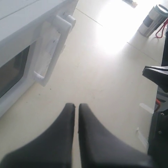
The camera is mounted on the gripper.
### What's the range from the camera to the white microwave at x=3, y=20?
22.5 cm

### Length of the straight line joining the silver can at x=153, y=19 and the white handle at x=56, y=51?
64.6 cm

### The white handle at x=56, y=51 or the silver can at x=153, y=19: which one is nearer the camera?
the white handle

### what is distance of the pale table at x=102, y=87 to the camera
57.1 cm

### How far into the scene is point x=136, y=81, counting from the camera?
65.6 cm

